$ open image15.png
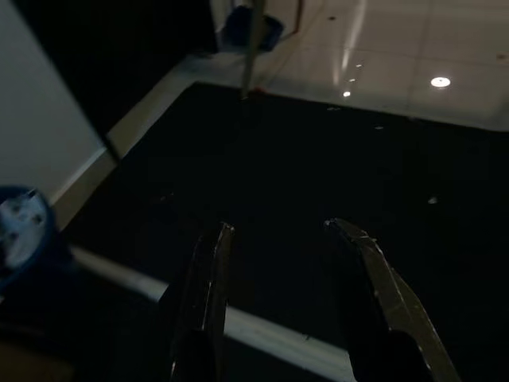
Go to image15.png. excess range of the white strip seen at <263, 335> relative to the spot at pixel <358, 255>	29.0 inches
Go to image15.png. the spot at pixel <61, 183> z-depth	41.1 inches
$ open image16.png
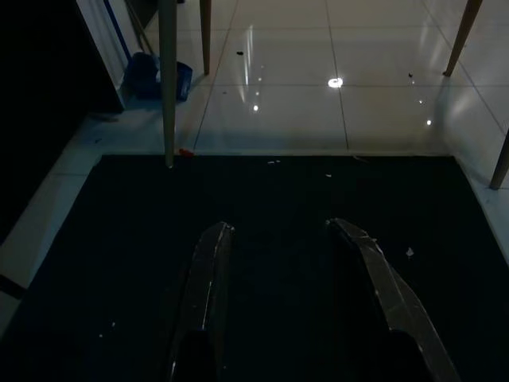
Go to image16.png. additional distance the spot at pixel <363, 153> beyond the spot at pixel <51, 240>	6.2 inches
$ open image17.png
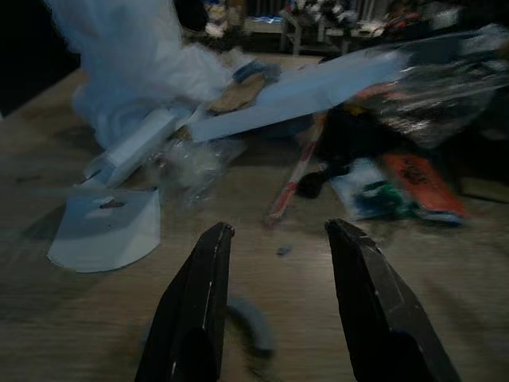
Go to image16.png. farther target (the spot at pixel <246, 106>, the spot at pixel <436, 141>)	The spot at pixel <246, 106>
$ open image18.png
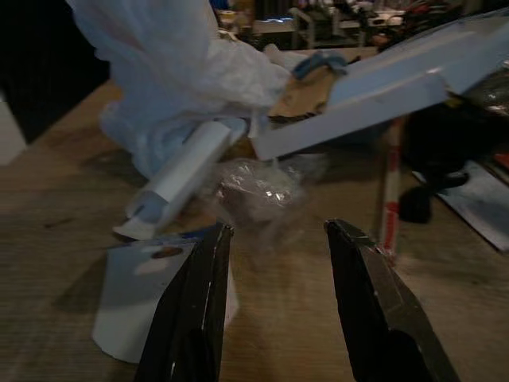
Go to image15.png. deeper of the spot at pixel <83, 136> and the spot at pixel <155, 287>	The spot at pixel <83, 136>
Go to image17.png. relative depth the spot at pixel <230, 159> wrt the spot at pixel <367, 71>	1.6 inches
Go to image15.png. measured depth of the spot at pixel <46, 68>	35.6 inches
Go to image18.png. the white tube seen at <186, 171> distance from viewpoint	8.0 inches
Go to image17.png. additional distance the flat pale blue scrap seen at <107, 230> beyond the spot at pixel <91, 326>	2.0 inches
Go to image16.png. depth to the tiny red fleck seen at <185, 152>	47.4 inches
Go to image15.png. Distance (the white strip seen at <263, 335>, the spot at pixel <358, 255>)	32.1 inches
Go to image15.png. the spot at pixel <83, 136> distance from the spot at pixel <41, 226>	17.0 inches
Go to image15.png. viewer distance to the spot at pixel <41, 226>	29.0 inches
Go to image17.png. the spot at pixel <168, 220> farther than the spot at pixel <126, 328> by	2.6 inches
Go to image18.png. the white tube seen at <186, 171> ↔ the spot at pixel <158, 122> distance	2.1 inches
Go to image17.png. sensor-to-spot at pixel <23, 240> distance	8.2 inches
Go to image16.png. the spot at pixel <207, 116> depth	52.8 inches
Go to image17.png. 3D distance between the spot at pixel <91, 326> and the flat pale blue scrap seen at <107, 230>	2.7 inches
